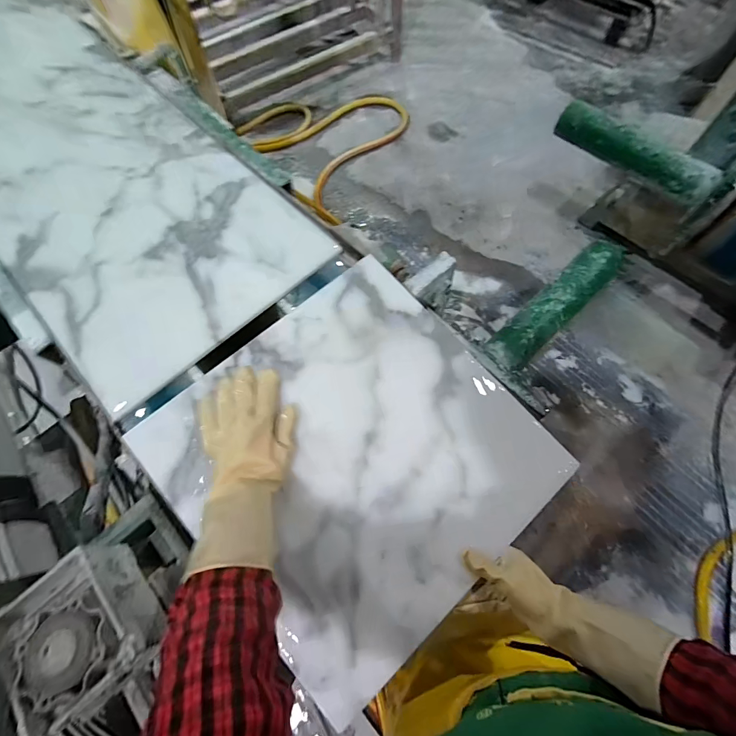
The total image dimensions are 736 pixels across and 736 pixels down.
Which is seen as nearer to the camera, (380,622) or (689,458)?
(380,622)

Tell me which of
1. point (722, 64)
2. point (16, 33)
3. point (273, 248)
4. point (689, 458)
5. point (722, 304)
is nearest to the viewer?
point (273, 248)

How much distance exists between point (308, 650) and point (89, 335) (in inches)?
22.38

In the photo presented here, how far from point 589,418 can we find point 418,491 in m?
1.071

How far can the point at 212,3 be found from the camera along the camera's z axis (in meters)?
1.075

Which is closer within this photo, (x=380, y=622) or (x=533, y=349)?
(x=380, y=622)

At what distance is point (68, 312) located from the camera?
2.045ft

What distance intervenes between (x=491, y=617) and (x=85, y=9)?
1.694 meters

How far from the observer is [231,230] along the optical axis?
0.684 meters

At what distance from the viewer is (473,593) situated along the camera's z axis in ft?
1.558

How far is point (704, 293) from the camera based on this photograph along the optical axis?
4.666ft

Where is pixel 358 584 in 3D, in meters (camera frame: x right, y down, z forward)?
(-0.012, 0.277, 0.463)

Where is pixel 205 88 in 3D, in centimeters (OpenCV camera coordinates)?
(-49.4, -84.6, 115.4)

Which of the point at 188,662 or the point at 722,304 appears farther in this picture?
the point at 722,304

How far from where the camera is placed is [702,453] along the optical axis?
1223 mm

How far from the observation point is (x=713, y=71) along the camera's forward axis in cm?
181.3

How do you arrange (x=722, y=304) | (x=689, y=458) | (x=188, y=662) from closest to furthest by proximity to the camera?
1. (x=188, y=662)
2. (x=689, y=458)
3. (x=722, y=304)

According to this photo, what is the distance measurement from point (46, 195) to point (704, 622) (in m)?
1.959

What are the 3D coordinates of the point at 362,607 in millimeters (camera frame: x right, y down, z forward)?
(-7, 300, 454)

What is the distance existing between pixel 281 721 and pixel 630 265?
1868mm

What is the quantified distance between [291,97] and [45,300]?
73.21 inches

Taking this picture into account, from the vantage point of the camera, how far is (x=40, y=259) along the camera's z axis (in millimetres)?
672

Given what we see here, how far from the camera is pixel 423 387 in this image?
1.793ft
